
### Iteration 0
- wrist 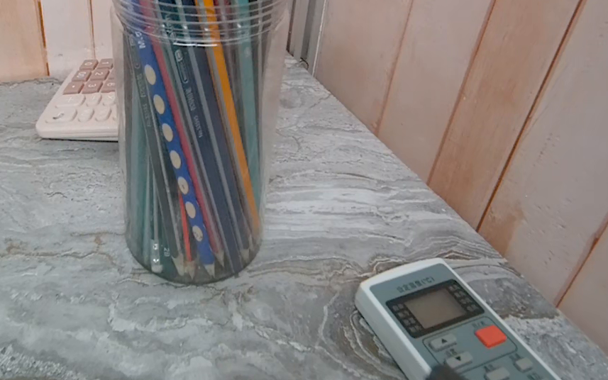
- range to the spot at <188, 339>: 242 millimeters.
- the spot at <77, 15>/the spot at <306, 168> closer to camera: The spot at <306, 168>.

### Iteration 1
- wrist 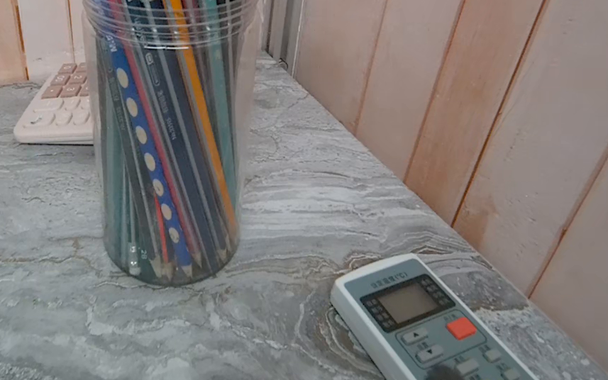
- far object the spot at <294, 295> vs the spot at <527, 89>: The spot at <527, 89>.
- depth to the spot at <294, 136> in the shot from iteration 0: 394 millimeters.
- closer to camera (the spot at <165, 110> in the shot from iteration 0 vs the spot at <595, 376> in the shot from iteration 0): The spot at <165, 110> in the shot from iteration 0.
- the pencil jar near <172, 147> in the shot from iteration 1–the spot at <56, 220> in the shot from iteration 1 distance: 119 millimeters.
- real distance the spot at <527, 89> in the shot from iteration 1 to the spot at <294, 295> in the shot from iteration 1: 199 millimeters.
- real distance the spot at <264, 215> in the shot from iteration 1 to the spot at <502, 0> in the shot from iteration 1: 207 millimeters.
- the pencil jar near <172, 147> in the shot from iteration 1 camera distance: 219 millimeters.
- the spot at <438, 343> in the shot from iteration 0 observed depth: 250 millimeters.
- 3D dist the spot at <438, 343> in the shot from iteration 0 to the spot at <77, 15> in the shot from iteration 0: 404 millimeters.
